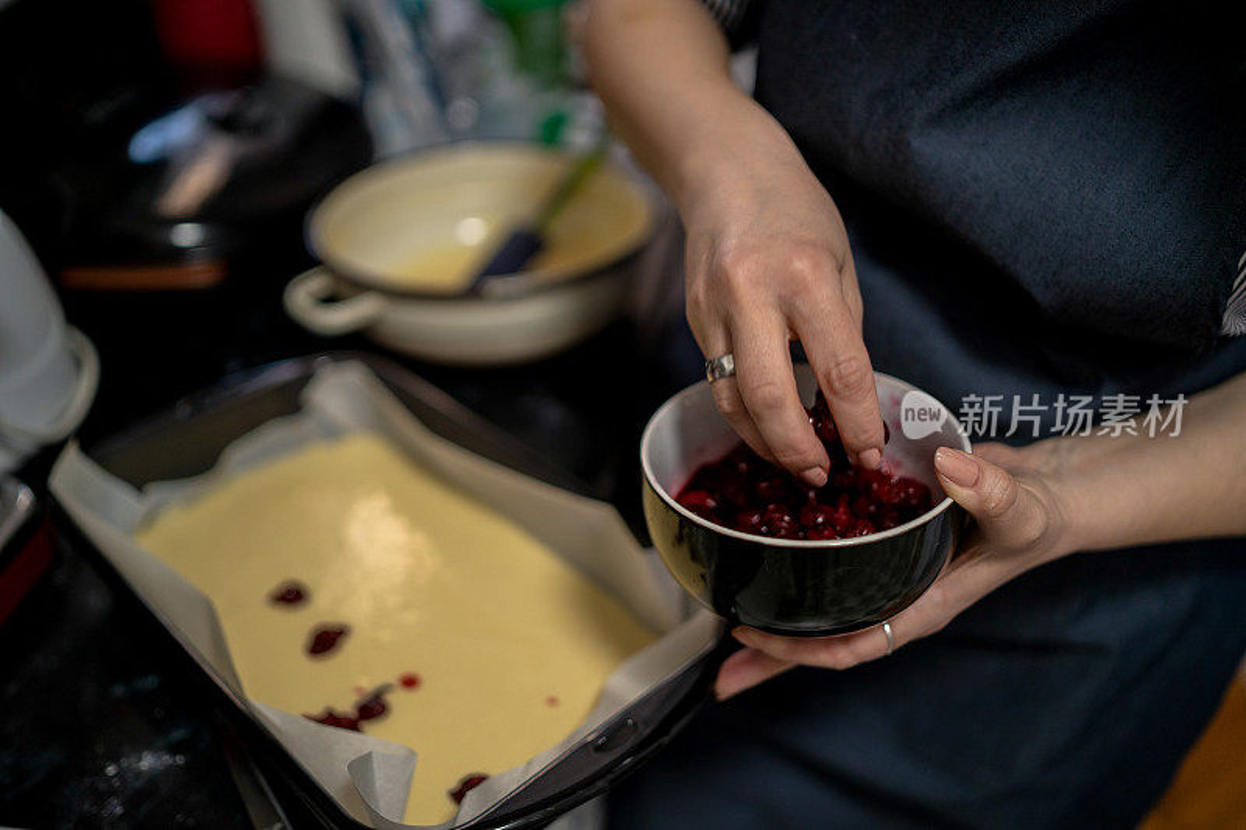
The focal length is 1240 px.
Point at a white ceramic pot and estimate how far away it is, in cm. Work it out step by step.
Pixel: (460, 234)
Opposite edges: (292, 281), (647, 237)
Span in pixels = √((647 − 292)² + (281 − 237)²) = 358 px
True span ≈ 25.0 cm
Depth = focal length × true span / span in pixels = 1240 × 25.0 / 358 = 86.6 cm
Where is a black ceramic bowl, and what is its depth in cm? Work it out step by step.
Pixel: (787, 562)
Opposite edges: (647, 509), (955, 541)
Span in pixels = √((955 − 647)² + (541 − 509)²) = 310 px
True span ≈ 12.4 cm
Depth = focal length × true span / span in pixels = 1240 × 12.4 / 310 = 49.6 cm
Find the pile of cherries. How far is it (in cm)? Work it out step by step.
Pixel: (801, 503)
Opposite edges: (679, 491), (929, 497)
Span in pixels = √((929 − 679)² + (497 − 491)²) = 250 px
True span ≈ 10.5 cm
Depth = focal length × true span / span in pixels = 1240 × 10.5 / 250 = 52.1 cm
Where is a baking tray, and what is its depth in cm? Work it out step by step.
Pixel: (454, 422)
Opposite edges: (164, 413), (626, 773)
Span in pixels = √((626 − 164)² + (773 − 413)²) = 586 px
True span ≈ 32.5 cm
Depth = focal length × true span / span in pixels = 1240 × 32.5 / 586 = 68.8 cm
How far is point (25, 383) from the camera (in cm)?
67.6
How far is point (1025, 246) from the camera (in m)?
0.545
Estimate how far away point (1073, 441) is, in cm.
59.5
